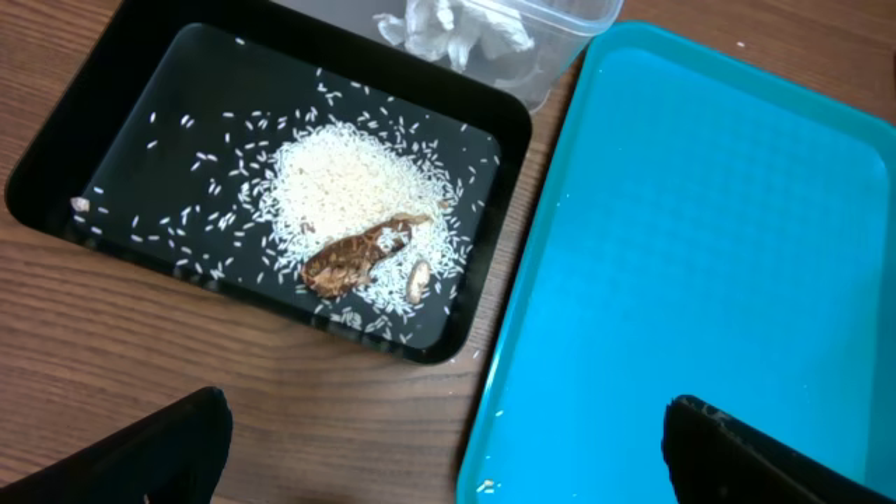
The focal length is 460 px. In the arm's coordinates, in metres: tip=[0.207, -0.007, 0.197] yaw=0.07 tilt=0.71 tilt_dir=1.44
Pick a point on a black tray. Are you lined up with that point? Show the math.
Black tray: pixel (170, 69)
Spot straight below the gripper: (395, 378)
Error right in the image: about -0.162 m
Error up in the image: about 0.205 m
Image right, in the arm's axes = (cos(yaw), sin(yaw)) = (cos(0.07), sin(0.07)) = (0.998, 0.070)
Image up, in the arm's axes = (-sin(yaw), cos(yaw)) = (-0.070, 0.998)
Move = error right * image right + error up * image up = -0.162 * (0.998, 0.070) + 0.205 * (-0.070, 0.998) = (-0.176, 0.193) m
Target = tip + move = (0.207, -0.007) + (-0.176, 0.193) = (0.031, 0.186) m
Length of the move = sqrt((-0.176)^2 + 0.193^2) = 0.261 m
Lined up (within 0.02 m)? 0.261 >= 0.02, so no
